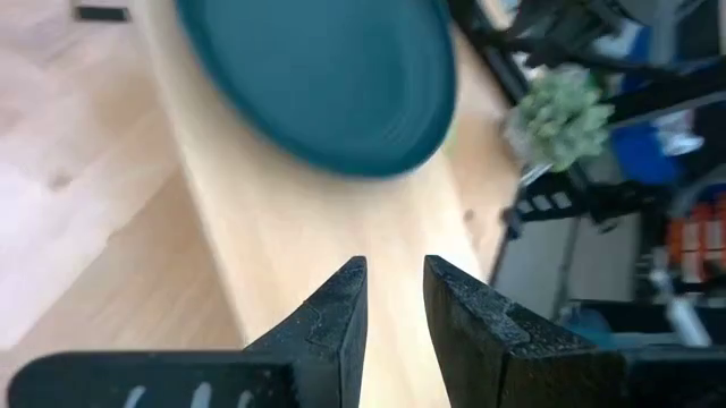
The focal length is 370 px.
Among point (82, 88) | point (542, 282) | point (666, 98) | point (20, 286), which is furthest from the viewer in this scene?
point (542, 282)

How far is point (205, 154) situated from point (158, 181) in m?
0.146

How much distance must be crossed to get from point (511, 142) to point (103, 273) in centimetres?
59.4

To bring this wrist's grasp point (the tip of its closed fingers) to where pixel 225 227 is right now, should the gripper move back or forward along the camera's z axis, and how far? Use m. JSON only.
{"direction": "forward", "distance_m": 0.081}

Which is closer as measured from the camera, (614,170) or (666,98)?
(666,98)

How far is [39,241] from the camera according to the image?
0.253m

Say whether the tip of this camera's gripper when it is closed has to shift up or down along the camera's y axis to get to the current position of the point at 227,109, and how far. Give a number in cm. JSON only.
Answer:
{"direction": "up", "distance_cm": 7.2}

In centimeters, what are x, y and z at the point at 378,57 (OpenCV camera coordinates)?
(0.8, -10.3, 25.2)

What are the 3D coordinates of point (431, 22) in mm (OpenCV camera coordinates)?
(49, -139, 273)

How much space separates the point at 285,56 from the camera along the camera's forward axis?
0.671ft

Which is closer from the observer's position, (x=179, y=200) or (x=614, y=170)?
(x=179, y=200)

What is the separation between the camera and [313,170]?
22.6 cm

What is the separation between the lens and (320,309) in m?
0.069

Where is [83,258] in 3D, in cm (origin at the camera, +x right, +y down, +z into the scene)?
(-20.8, 3.8, 26.7)

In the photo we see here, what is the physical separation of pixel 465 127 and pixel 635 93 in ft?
0.932

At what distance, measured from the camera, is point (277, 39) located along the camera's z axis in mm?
203

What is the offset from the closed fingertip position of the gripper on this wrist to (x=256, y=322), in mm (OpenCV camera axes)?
(-68, 42, 85)

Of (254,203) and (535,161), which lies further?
(535,161)

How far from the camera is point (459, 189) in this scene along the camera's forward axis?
55.3 centimetres

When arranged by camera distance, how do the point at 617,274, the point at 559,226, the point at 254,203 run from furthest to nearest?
the point at 617,274 → the point at 559,226 → the point at 254,203

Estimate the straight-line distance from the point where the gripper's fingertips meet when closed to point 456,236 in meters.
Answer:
0.209

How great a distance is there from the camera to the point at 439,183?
30.0cm

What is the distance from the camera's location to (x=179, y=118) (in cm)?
18.3

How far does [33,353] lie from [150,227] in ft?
0.355

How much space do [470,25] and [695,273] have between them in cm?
329.9

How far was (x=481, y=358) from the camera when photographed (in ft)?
0.216

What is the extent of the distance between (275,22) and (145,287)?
224 mm
